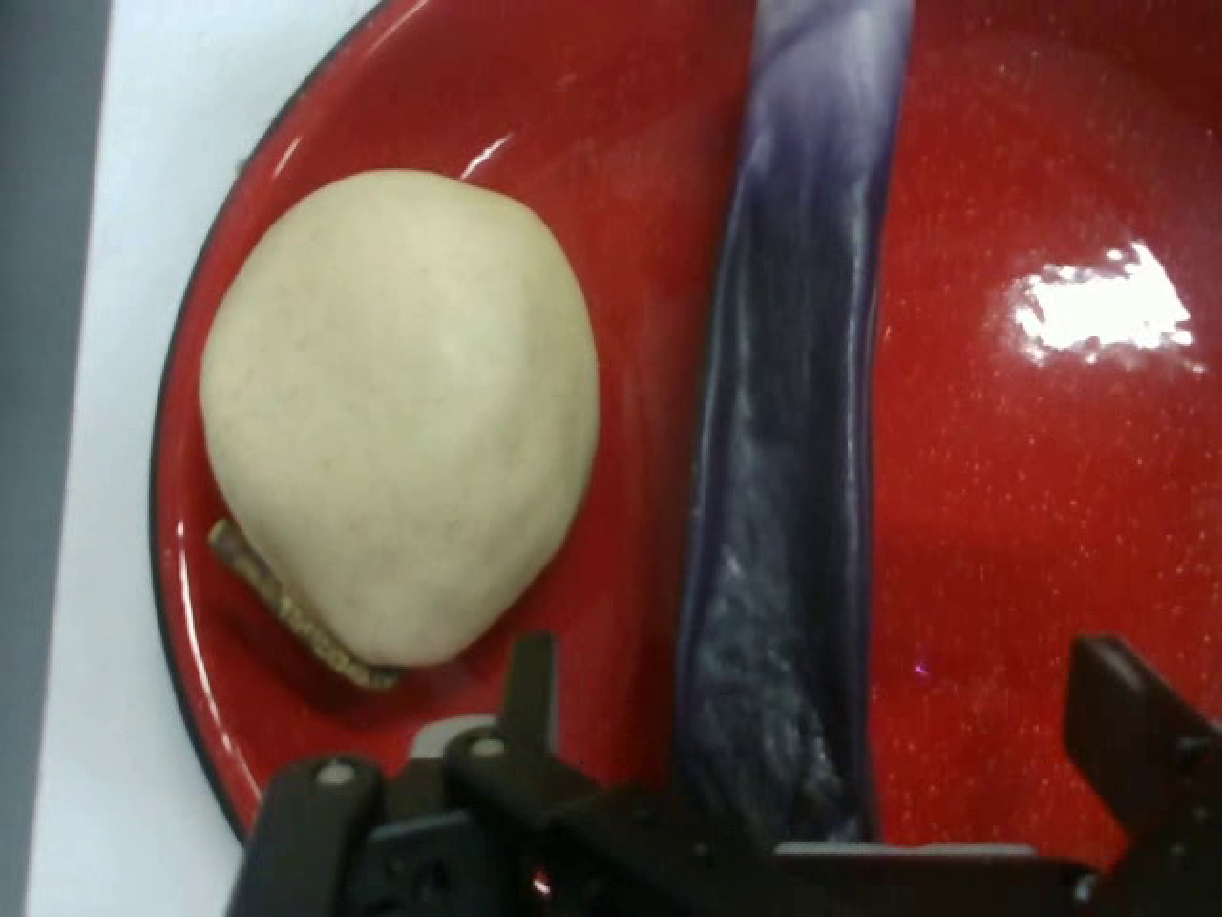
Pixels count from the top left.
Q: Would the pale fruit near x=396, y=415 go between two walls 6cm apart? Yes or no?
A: no
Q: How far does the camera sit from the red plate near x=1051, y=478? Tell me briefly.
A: Somewhere near 22.8cm.
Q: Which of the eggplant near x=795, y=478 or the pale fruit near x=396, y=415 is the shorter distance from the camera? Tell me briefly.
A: The closer one is the pale fruit.
